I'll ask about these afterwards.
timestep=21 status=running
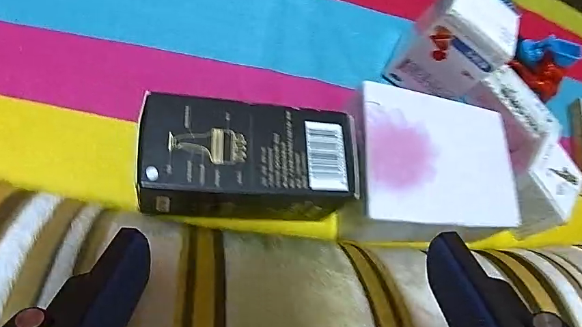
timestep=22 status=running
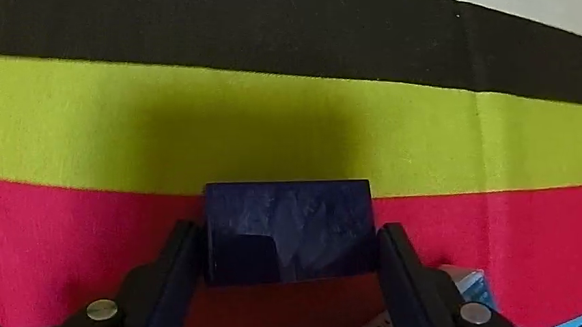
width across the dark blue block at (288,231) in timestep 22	3 centimeters
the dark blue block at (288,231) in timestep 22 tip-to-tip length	5 centimeters
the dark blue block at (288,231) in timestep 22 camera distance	11 centimeters
